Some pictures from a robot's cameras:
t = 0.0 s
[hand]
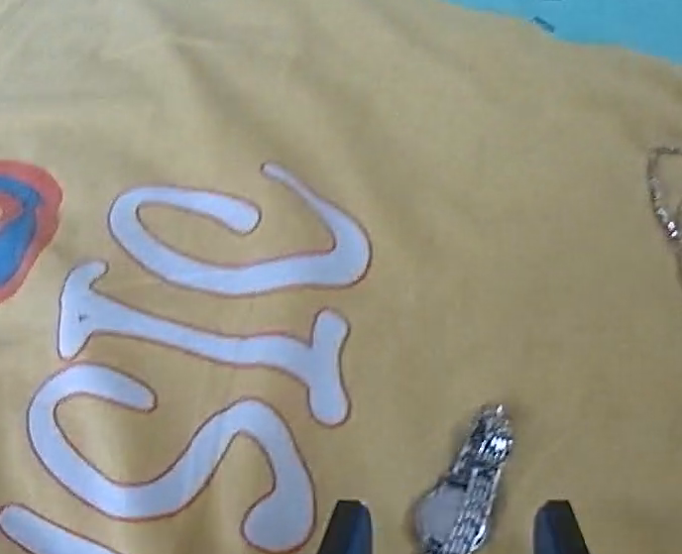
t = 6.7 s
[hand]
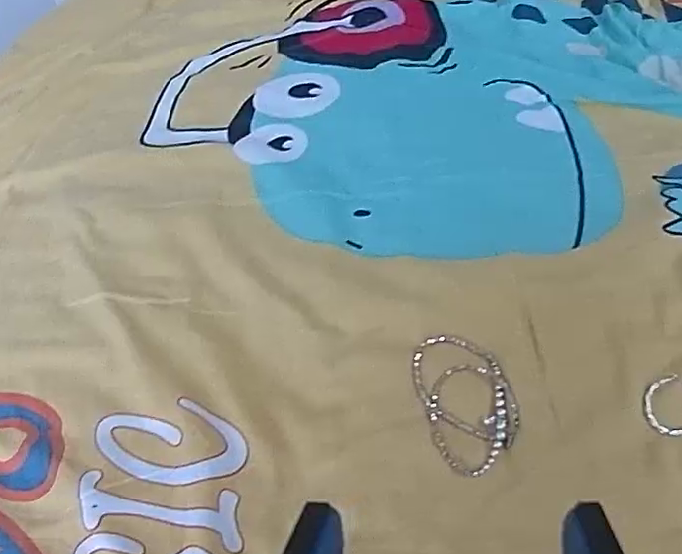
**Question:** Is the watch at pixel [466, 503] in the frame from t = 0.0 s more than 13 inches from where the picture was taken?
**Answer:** No

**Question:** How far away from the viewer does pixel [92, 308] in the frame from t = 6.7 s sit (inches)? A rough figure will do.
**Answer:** 18 inches

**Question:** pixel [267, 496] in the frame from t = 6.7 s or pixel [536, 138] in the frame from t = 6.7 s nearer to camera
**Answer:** Pixel [267, 496] in the frame from t = 6.7 s

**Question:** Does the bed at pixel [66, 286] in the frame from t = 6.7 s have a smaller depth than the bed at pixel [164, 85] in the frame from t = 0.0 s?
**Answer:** No

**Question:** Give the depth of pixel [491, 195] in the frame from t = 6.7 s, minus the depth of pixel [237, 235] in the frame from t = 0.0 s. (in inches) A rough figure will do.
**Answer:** 10 inches

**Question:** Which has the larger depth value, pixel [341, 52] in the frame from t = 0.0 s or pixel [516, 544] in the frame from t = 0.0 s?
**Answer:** Pixel [341, 52] in the frame from t = 0.0 s

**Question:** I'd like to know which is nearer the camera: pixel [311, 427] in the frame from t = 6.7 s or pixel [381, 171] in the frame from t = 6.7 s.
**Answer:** Pixel [311, 427] in the frame from t = 6.7 s

